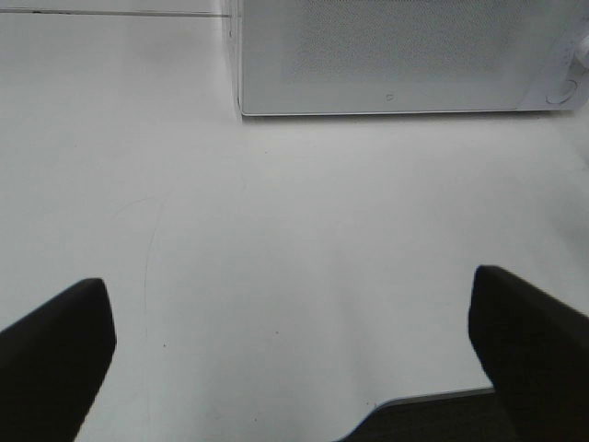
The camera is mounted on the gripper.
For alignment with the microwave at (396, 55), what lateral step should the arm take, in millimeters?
Just about 118 millimeters right.

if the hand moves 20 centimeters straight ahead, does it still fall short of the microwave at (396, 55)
Yes

